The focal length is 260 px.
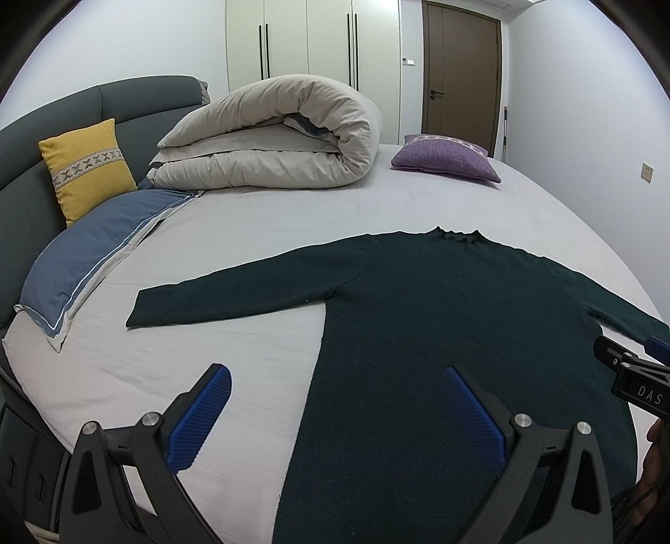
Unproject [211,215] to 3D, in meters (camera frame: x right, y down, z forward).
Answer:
(-0.347, -0.203, 0.632)

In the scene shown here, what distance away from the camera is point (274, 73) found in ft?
5.375

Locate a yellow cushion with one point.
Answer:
(86, 165)

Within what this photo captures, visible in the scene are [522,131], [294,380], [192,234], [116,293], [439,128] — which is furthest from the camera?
[439,128]

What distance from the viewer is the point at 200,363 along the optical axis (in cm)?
28.5

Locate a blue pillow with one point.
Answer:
(92, 251)

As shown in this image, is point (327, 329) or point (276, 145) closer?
point (327, 329)

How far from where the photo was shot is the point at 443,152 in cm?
78.8

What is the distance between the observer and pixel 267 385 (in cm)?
26.6

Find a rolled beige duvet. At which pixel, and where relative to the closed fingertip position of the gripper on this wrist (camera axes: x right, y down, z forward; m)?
[272, 134], offset (-0.202, -0.527, 0.563)

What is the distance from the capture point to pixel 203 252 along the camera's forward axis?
486mm

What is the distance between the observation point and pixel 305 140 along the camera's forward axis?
692mm

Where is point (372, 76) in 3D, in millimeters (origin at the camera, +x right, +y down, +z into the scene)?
(315, -1823, 1619)

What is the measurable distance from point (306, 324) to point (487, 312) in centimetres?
25.5

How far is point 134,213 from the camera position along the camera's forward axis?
1.945 ft

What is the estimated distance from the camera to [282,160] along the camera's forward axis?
68.1 cm

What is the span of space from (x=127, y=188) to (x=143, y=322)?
31.90 inches

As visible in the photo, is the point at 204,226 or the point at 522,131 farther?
the point at 522,131

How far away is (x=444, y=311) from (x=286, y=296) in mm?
224

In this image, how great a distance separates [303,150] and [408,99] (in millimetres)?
2150

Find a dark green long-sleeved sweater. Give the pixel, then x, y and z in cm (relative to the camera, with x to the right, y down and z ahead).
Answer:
(440,318), at (13.7, 3.9, 31.7)
